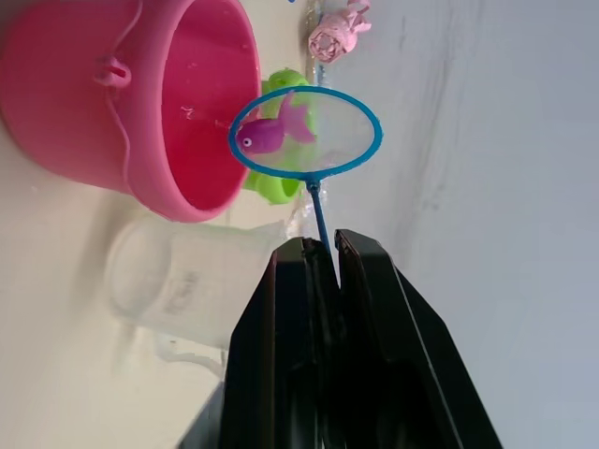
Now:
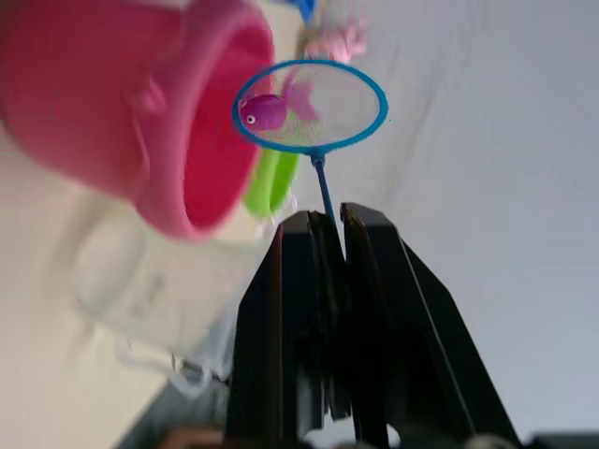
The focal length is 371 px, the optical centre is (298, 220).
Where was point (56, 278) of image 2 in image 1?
[88, 283]
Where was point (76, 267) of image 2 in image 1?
[105, 271]
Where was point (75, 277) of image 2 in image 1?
[106, 281]
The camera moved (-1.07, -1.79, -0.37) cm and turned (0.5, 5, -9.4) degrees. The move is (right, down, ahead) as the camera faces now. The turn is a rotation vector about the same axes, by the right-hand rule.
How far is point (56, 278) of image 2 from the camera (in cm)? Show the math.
Match in image 1: (88, 283)
Lens distortion: small
With the camera's turn undone = (88, 283) rotated by (-0.5, -5, 9.4) degrees = (34, 250)
Disparity in y = 250 - 278 = -28 px
Pixels from centre = 250 - 220 = 30 px
Depth = (focal length * move down - pixels from centre * move ahead) / disparity = (371 * (-1.79) - 30 * (-0.37)) / (-28) = (-664.09 - (-11.1)) / (-28) = -652.99 / (-28) = 23.3 cm
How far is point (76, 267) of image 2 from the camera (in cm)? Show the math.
Match in image 1: (105, 271)
Lens distortion: small
With the camera's turn undone = (105, 271) rotated by (-0.5, -5, 9.4) degrees = (55, 240)
Disparity in y = 240 - 267 = -27 px
Pixels from centre = 240 - 220 = 20 px
Depth = (focal length * move down - pixels from centre * move ahead) / disparity = (371 * (-1.79) - 20 * (-0.37)) / (-27) = (-664.09 - (-7.4)) / (-27) = -656.69 / (-27) = 24.3 cm
